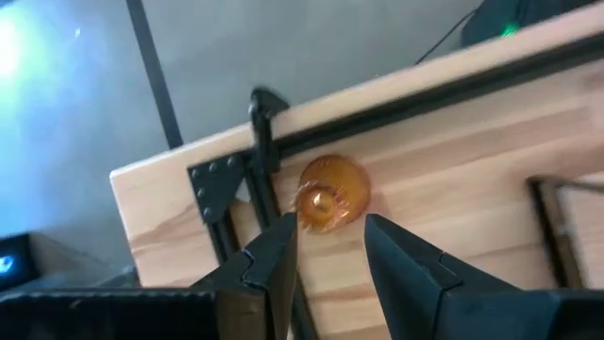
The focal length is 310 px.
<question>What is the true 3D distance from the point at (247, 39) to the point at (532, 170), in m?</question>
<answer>About 1.12 m</answer>
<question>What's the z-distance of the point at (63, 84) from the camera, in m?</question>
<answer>About 1.39 m</answer>
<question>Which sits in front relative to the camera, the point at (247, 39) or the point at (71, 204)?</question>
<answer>The point at (247, 39)</answer>
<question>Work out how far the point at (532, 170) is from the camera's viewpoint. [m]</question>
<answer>About 0.26 m</answer>
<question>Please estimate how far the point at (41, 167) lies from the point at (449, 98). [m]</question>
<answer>About 1.84 m</answer>
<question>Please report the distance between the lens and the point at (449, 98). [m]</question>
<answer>About 0.26 m</answer>
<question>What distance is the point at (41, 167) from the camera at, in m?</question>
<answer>About 1.46 m</answer>
